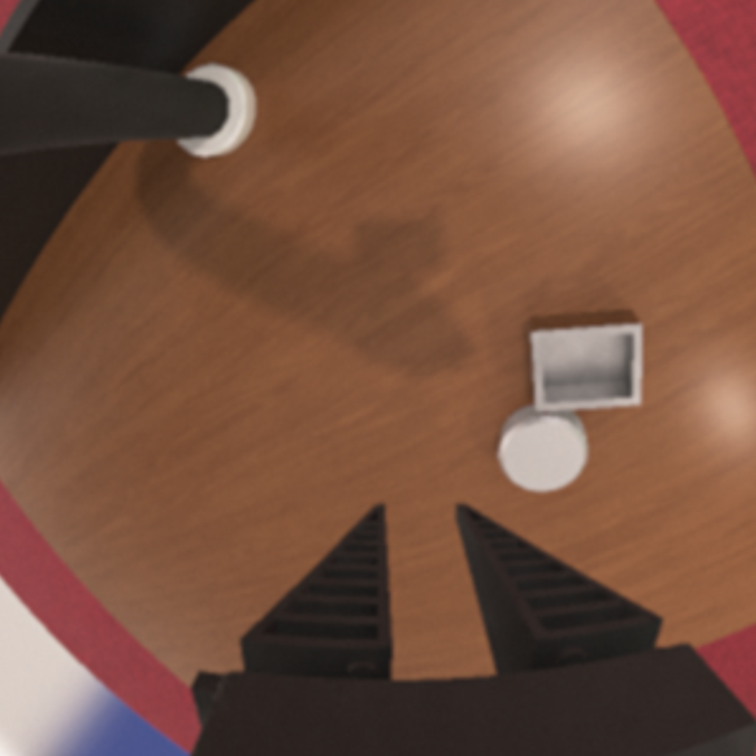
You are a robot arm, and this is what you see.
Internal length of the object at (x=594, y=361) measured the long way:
7.9 cm
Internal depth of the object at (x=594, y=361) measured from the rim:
3.4 cm
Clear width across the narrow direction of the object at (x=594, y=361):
5.9 cm
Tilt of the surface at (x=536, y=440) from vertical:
90°
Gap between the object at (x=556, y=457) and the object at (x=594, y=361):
1.1 cm
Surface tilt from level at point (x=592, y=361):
0°
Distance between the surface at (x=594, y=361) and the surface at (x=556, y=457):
9.5 cm
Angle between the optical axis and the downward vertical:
29°
